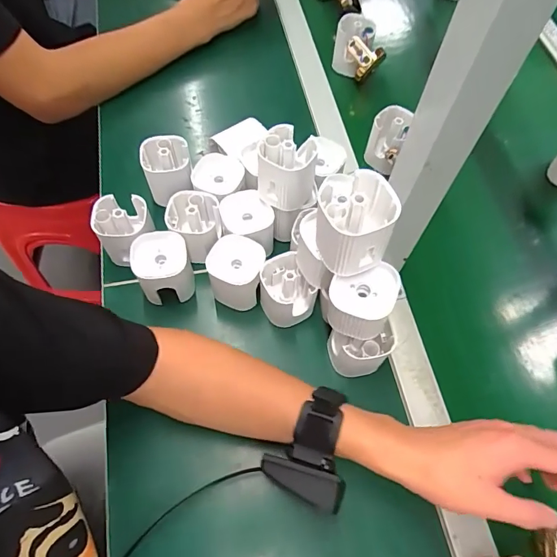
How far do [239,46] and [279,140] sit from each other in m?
0.367

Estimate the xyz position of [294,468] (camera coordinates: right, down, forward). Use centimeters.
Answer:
(1.3, 15.7, 33.6)

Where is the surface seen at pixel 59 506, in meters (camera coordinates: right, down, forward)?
(-0.158, 0.165, 0.298)

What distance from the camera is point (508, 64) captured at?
0.265m

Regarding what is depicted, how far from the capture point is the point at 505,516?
280mm

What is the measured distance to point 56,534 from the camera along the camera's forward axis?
30.3 cm

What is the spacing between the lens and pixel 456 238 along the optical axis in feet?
1.758

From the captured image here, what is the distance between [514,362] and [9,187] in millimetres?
907

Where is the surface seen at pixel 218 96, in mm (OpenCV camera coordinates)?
(-96, -295, 708)

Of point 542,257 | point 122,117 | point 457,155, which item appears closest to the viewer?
point 457,155

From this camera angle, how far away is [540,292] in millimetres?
552

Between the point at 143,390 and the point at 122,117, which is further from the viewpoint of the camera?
the point at 122,117

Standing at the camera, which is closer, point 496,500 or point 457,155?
point 496,500

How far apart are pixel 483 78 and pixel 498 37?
0.027m

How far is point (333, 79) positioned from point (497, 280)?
416mm

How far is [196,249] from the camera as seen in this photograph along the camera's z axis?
0.460m

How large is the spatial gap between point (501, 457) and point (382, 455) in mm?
84

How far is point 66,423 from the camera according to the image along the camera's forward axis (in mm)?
572

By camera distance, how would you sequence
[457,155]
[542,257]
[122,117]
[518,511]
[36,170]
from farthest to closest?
[36,170] > [122,117] > [542,257] > [457,155] > [518,511]

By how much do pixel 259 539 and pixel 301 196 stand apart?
1.075ft

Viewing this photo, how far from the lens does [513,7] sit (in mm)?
231

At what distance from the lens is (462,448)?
0.298 m
